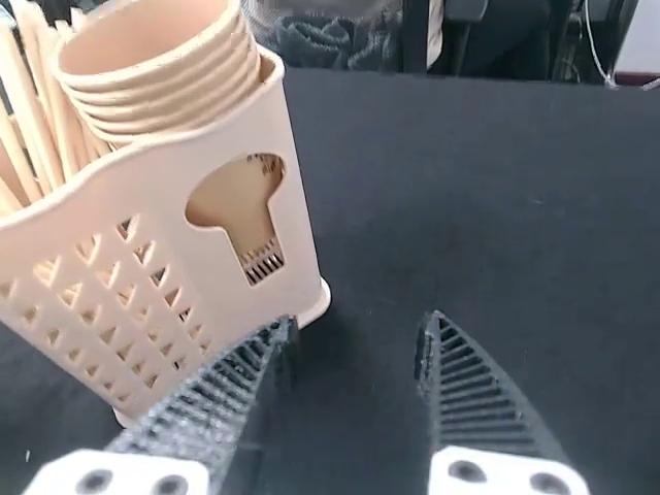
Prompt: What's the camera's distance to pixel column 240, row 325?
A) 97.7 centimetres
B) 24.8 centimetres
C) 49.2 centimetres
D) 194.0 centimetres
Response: B

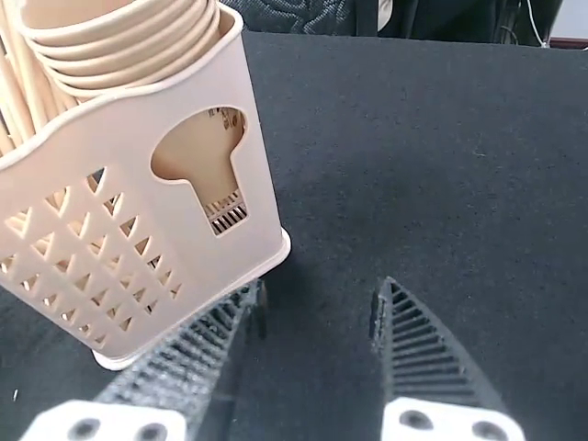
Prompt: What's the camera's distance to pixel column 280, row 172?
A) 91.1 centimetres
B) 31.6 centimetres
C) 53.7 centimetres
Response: B

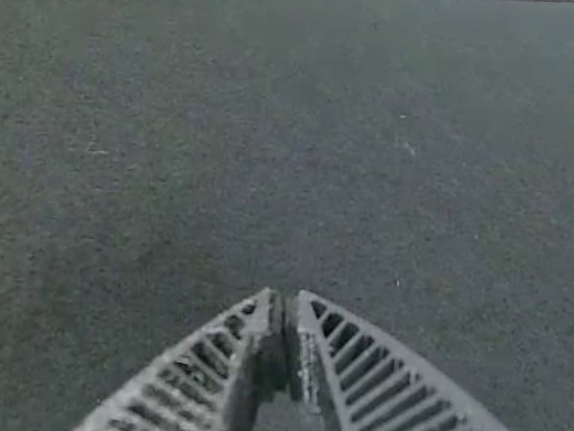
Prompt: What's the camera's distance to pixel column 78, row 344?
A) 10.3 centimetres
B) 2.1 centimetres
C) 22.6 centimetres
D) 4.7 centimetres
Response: C

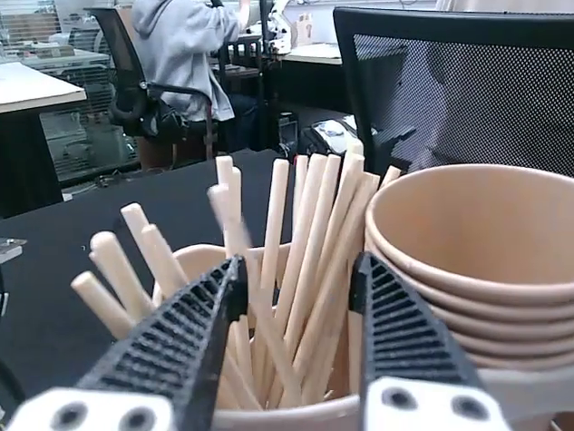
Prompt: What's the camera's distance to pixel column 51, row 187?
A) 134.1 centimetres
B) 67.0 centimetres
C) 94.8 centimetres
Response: A

